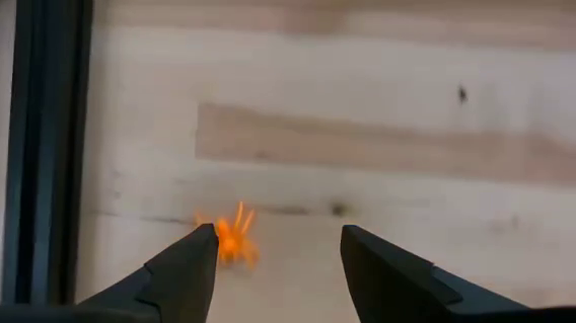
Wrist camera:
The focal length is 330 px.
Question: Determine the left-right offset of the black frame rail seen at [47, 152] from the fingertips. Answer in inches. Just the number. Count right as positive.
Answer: -3.5

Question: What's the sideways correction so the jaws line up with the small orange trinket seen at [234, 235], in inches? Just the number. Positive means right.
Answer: -0.7

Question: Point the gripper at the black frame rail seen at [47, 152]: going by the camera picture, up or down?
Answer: up

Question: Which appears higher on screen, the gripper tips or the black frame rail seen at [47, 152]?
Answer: the black frame rail seen at [47, 152]

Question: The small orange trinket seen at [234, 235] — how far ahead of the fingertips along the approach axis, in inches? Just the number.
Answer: 1.1

